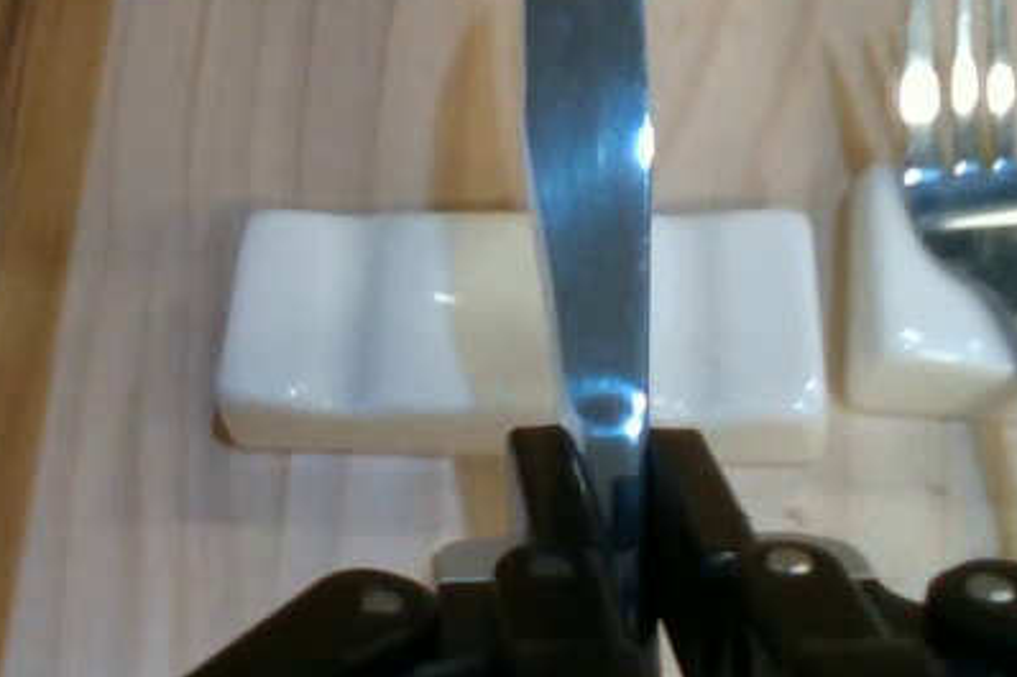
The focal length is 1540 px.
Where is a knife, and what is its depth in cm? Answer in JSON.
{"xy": [591, 141], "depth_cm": 17.2}
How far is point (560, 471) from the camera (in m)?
0.164
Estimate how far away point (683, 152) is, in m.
0.304
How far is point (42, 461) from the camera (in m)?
0.300
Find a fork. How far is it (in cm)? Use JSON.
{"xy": [987, 185], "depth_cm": 26.4}
